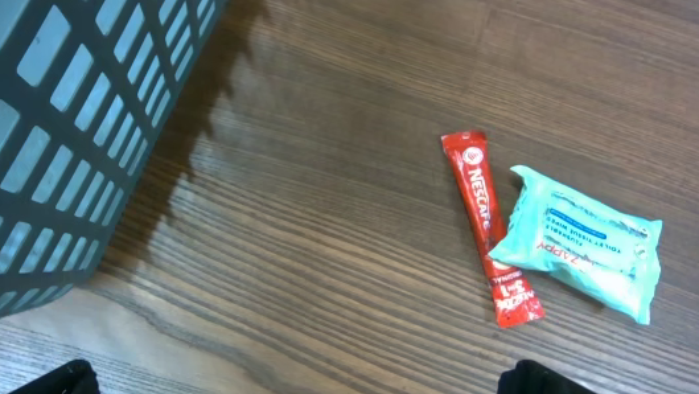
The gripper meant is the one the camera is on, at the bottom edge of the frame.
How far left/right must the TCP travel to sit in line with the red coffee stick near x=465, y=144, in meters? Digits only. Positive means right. 0.125
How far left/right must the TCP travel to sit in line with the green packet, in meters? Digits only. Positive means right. 0.192
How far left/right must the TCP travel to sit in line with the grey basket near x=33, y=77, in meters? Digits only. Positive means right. -0.095
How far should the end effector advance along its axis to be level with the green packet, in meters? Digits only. 0.202
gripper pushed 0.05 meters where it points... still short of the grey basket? yes
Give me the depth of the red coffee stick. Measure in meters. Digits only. 0.336
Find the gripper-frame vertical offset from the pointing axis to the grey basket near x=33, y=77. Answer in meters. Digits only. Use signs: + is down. -0.055
